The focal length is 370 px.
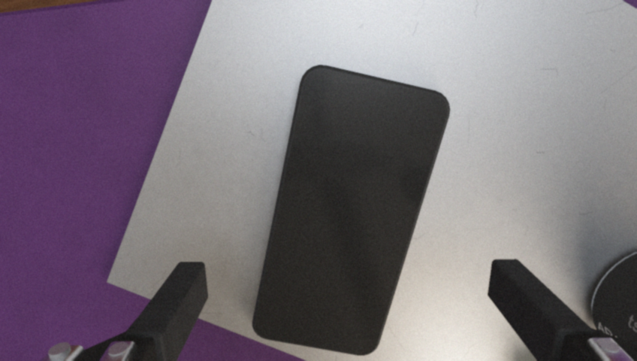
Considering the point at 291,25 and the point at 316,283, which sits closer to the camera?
the point at 291,25

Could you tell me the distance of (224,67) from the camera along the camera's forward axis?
0.583 ft

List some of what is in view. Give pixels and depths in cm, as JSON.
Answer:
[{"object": "phone", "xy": [346, 207], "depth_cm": 18.9}]

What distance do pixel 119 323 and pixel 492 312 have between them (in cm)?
21.8

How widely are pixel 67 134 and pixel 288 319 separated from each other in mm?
151

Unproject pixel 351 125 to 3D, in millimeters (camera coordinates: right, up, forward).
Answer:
(16, 26, 178)

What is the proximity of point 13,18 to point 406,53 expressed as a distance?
186 millimetres

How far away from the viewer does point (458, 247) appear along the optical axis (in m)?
0.204

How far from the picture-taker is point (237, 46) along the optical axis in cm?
17.5

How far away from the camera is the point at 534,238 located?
204 millimetres

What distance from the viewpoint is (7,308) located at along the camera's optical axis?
21.3 centimetres

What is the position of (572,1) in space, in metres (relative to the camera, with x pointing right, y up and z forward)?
(0.118, 0.084, 0.172)

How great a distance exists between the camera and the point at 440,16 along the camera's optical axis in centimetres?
17.3

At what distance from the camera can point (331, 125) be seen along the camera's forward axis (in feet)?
0.583

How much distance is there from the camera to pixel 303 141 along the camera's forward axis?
0.179 m

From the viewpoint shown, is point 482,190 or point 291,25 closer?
point 291,25

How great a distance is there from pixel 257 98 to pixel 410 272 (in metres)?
0.126

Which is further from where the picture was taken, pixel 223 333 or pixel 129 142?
pixel 223 333
